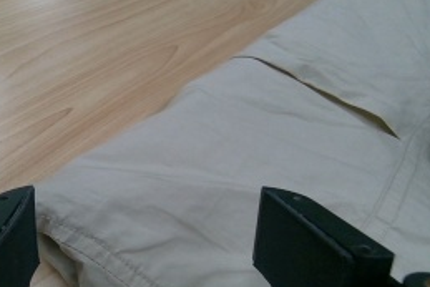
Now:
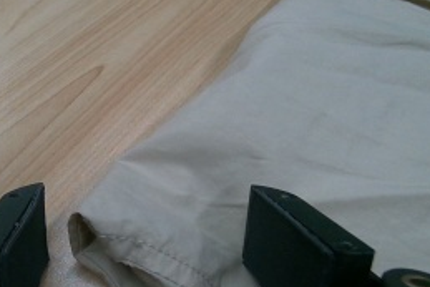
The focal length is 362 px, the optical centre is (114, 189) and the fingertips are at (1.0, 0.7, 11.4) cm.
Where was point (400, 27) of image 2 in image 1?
[289, 102]
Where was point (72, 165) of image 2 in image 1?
[34, 173]
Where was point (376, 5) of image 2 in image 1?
[276, 83]
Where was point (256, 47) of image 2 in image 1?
[181, 98]
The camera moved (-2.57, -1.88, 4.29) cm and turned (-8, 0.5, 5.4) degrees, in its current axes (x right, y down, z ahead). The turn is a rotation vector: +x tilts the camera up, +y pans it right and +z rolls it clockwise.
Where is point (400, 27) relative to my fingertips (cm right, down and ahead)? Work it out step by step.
Same point in image 1: (289, 102)
Lens distortion: small
With the camera's turn undone = (289, 102) rotated by (8, -0.5, -5.4) degrees = (282, 30)
Disparity in x = 282 - 400 = -118 px
Pixels from centre = 282 - 114 = 168 px
Depth = (focal length · move right - pixels from centre · move ahead) / disparity = (362 · (-2.57) - 168 · 4.29) / (-118) = (-930.34 - 720.72) / (-118) = -1651.06 / (-118) = 14.0 cm
Right of the camera ≈ 11.2 cm
Down from the camera ≈ -6.4 cm
From the fingertips = (right, down, depth) - fingertips = (11.2, -6.4, 14.0) - (1.0, 0.7, 11.4) = (10.2, -7.1, 2.6) cm
Between the fingers? no
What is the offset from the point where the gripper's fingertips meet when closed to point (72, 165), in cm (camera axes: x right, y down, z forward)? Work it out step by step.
Same point in image 1: (34, 173)
Lens distortion: small
With the camera's turn undone = (34, 173) rotated by (8, -0.5, -5.4) degrees = (26, 130)
Disparity in x = 26 - 72 = -46 px
Pixels from centre = 26 - 114 = -88 px
Depth = (focal length · move right - pixels from centre · move ahead) / disparity = (362 · (-2.57) - (-88) · 4.29) / (-46) = (-930.34 - (-377.52)) / (-46) = -552.82 / (-46) = 12.0 cm
Right of the camera = (x - centre x) · depth / focal length = (72 - 114) · 12.0 / 362 = -1.4 cm
Down from the camera = (y - centre y) · depth / focal length = (165 - 189) · 12.0 / 362 = -0.8 cm
From the fingertips = (right, down, depth) - fingertips = (-1.4, -0.8, 12.0) - (1.0, 0.7, 11.4) = (-2.4, -1.5, 0.6) cm
Between the fingers? maybe
